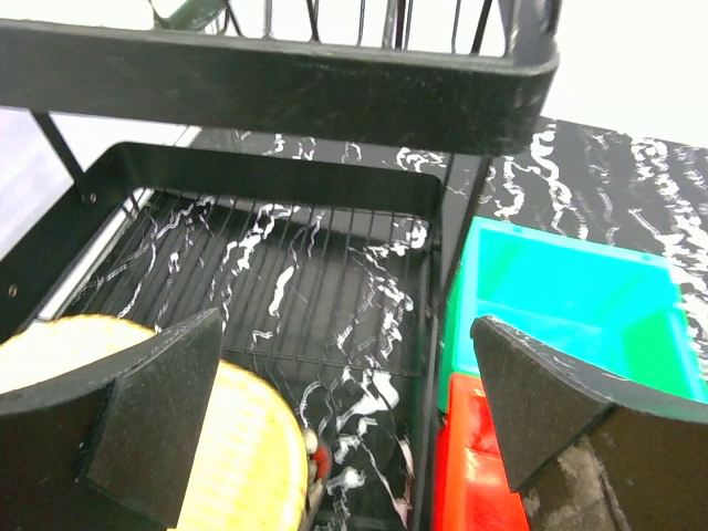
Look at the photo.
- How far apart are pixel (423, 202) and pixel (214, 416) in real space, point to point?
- ~0.232 metres.
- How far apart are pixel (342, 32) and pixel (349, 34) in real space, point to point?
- ~0.008 metres.
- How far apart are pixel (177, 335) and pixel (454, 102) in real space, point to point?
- ~0.090 metres.
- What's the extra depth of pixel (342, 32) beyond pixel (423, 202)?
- ~0.158 metres.
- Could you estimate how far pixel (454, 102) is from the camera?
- ~0.079 metres.
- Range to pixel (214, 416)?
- ~0.224 metres.
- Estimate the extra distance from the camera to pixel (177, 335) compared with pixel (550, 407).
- ~0.024 metres.
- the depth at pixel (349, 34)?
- ~0.522 metres.
